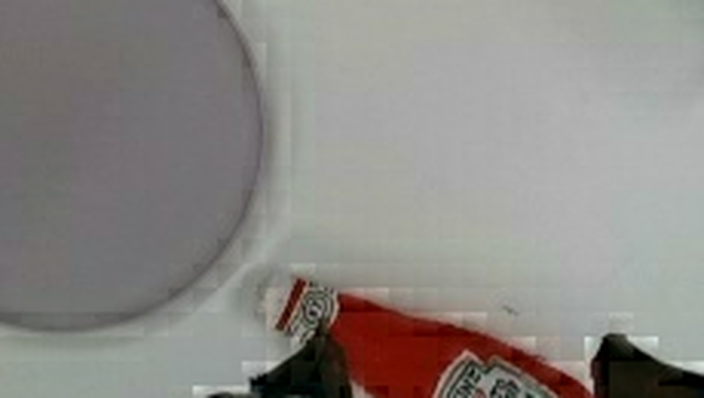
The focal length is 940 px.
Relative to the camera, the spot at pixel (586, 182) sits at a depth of 58.2 centimetres.
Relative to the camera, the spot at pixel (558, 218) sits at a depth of 57.9 centimetres.
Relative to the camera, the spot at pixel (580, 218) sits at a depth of 58.0 centimetres.
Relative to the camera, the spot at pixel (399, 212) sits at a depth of 57.1 centimetres.
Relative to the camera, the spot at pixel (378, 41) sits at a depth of 57.4 centimetres.
